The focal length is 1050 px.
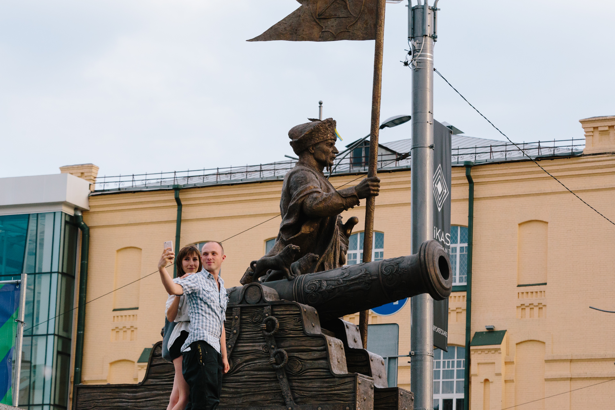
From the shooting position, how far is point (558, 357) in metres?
26.3

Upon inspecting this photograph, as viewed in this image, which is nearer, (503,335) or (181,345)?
(181,345)

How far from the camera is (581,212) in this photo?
26969 mm

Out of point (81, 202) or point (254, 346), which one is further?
point (81, 202)

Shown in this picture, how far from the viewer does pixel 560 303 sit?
26609mm

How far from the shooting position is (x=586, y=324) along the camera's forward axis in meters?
26.3

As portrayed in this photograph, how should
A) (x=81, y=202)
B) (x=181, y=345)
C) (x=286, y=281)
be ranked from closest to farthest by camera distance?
1. (x=181, y=345)
2. (x=286, y=281)
3. (x=81, y=202)

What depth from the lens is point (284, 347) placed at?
7.09m

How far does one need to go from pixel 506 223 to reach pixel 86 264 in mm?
12499

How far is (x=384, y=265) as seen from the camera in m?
7.16

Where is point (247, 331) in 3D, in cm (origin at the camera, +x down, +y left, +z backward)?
(87, 42, -725)

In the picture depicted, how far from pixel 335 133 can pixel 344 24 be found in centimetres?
115

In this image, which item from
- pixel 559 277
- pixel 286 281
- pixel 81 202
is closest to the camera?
pixel 286 281

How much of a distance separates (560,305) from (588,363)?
160cm

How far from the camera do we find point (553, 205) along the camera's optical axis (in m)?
27.3

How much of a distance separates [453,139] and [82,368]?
13.0 m

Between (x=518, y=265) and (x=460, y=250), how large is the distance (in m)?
1.58

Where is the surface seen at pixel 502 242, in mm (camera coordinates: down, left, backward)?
(973, -5111, -27484)

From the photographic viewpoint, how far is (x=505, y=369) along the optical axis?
26.9m

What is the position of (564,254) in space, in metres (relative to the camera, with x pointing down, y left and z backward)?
(1.26, -6.53, -26.75)

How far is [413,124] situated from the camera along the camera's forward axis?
11672 millimetres

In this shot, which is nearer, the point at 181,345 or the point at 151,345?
the point at 181,345

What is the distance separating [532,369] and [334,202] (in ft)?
66.2
